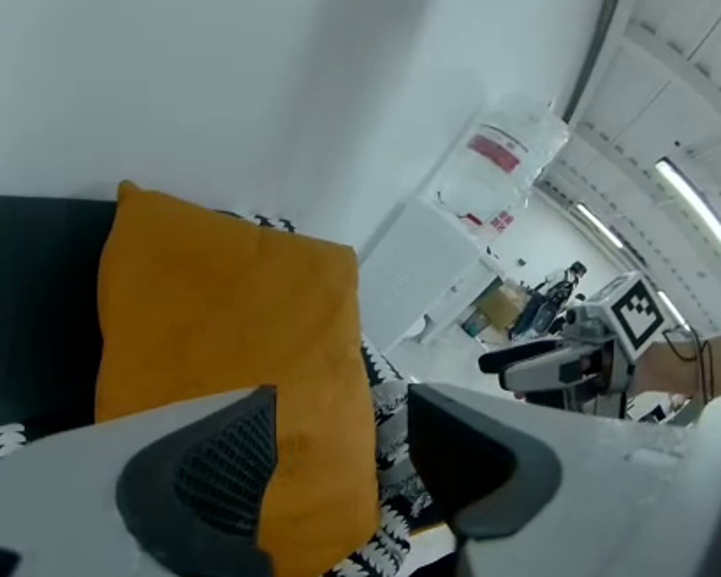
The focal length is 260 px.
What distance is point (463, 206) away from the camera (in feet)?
2.67

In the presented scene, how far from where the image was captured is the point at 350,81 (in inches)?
14.54

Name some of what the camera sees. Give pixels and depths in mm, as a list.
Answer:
- pillow (233,342): 262 mm

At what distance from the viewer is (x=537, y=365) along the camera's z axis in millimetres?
245

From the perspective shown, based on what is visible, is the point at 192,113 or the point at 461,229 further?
the point at 461,229

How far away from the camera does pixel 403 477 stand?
1.392 feet

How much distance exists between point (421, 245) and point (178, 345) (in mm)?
750

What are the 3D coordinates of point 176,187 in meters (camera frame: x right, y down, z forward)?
(-0.251, -0.134, 0.298)

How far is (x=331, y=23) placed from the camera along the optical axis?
26.2 cm

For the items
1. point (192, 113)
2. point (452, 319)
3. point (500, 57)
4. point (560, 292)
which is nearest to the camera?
point (192, 113)

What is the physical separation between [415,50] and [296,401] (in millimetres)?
634

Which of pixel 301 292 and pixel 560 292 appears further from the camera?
pixel 560 292

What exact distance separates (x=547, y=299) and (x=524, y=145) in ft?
12.99

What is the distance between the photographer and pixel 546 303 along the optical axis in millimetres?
3723

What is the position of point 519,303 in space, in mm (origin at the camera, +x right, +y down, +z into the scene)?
(2485, 272, 3856)

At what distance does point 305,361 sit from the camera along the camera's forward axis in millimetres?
321

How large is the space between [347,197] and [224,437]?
0.61 metres

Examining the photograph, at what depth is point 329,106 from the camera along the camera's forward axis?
384 millimetres
